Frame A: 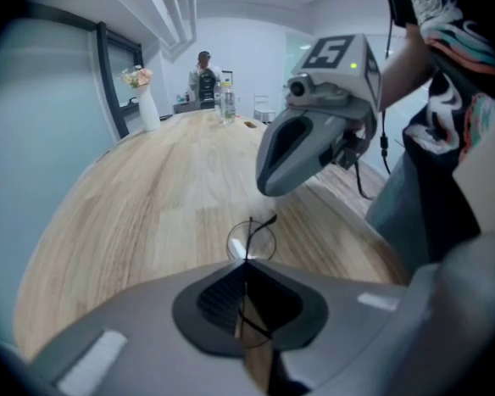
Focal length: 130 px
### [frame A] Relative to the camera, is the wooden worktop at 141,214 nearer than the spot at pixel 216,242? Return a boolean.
False

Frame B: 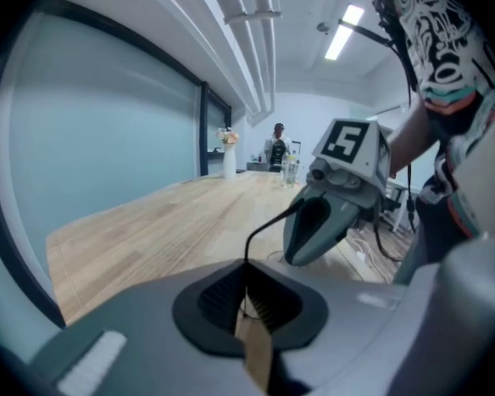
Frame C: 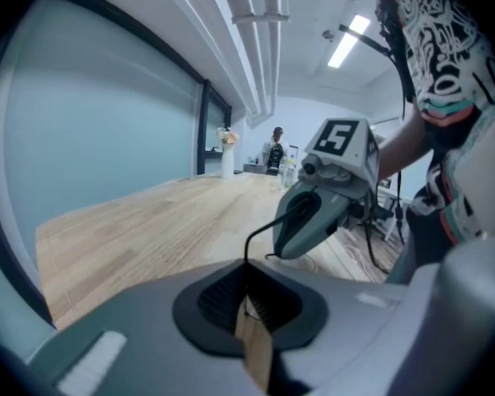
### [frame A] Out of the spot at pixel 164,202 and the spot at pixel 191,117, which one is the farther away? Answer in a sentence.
Of the spot at pixel 164,202 and the spot at pixel 191,117, the more distant from the viewpoint is the spot at pixel 191,117.

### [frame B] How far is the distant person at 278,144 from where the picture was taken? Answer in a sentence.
The distant person at 278,144 has a depth from the camera of 237.1 cm.

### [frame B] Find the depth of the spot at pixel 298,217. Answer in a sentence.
The spot at pixel 298,217 appears at a camera distance of 17.4 cm.

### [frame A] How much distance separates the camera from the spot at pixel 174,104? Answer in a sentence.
From the lens, the spot at pixel 174,104 is about 187.0 cm away.

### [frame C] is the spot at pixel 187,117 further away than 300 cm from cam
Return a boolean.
False

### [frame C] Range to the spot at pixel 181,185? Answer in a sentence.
Seen from the camera, the spot at pixel 181,185 lies at a depth of 58.9 cm.

